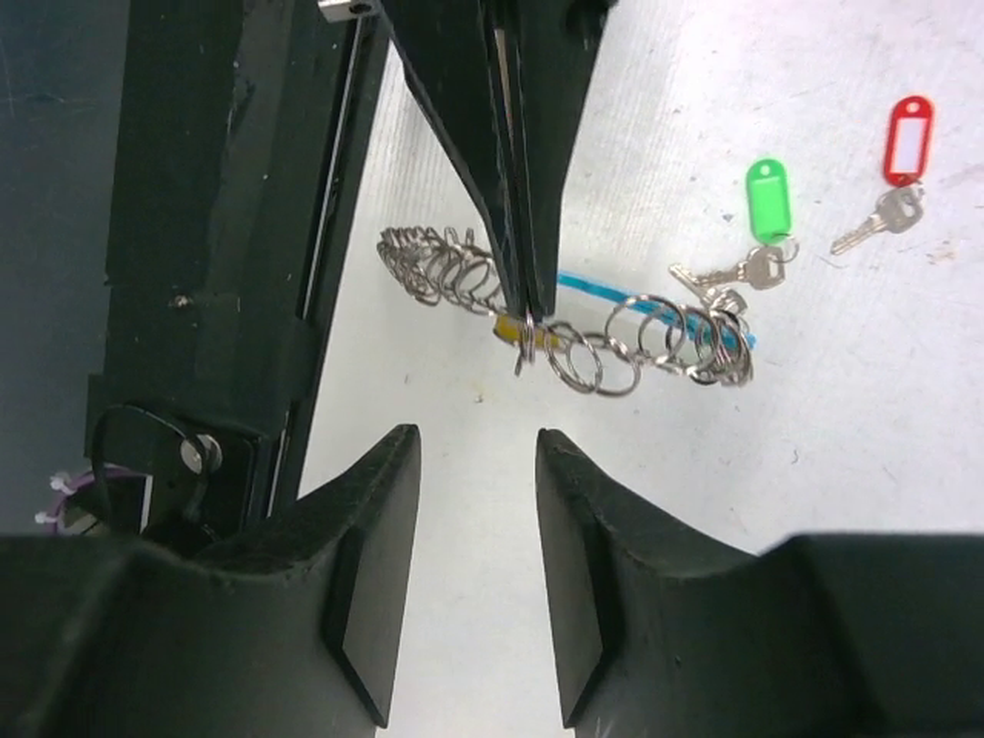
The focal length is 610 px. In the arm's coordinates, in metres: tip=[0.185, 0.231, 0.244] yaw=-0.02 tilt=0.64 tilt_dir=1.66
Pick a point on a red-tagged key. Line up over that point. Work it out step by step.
Red-tagged key: pixel (907, 139)
Going straight down, the gripper lands at: (511, 306)
Error right in the picture ≈ 0.225 m
Error up in the picture ≈ 0.102 m
Picture right, in the arm's axes = (cos(yaw), sin(yaw)) = (cos(-0.02), sin(-0.02)) = (1.000, -0.020)
Picture up, in the arm's axes = (-sin(yaw), cos(yaw)) = (0.020, 1.000)
Move = error right · picture right + error up · picture up = 0.225 · (1.000, -0.020) + 0.102 · (0.020, 1.000) = (0.227, 0.097) m
Goal = tip + move = (0.185, 0.231) + (0.227, 0.097) = (0.412, 0.328) m
Distance to move = √(0.227² + 0.097²) = 0.247 m
Lined up to begin with (within 0.02 m)? 0.247 ≥ 0.02, so no
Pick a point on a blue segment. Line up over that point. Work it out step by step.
Blue segment: pixel (608, 292)
Going straight down, the gripper lands at: (511, 306)
Error right in the picture ≈ 0.060 m
Error up in the picture ≈ 0.010 m
Picture right, in the arm's axes = (cos(yaw), sin(yaw)) = (cos(-0.02), sin(-0.02)) = (1.000, -0.020)
Picture up, in the arm's axes = (-sin(yaw), cos(yaw)) = (0.020, 1.000)
Move = error right · picture right + error up · picture up = 0.060 · (1.000, -0.020) + 0.010 · (0.020, 1.000) = (0.060, 0.009) m
Goal = tip + move = (0.185, 0.231) + (0.060, 0.009) = (0.245, 0.240) m
Distance to move = √(0.060² + 0.009²) = 0.061 m
Lined up to begin with (within 0.02 m)? 0.061 ≥ 0.02, so no
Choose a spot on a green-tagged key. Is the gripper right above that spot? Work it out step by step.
Green-tagged key: pixel (766, 202)
Going straight down, the gripper lands at: (511, 306)
Error right in the picture ≈ 0.149 m
Error up in the picture ≈ 0.066 m
Picture right, in the arm's axes = (cos(yaw), sin(yaw)) = (cos(-0.02), sin(-0.02)) = (1.000, -0.020)
Picture up, in the arm's axes = (-sin(yaw), cos(yaw)) = (0.020, 1.000)
Move = error right · picture right + error up · picture up = 0.149 · (1.000, -0.020) + 0.066 · (0.020, 1.000) = (0.150, 0.063) m
Goal = tip + move = (0.185, 0.231) + (0.150, 0.063) = (0.335, 0.294) m
Distance to move = √(0.150² + 0.063²) = 0.163 m
Lined up (within 0.02 m)? 0.163 ≥ 0.02, so no
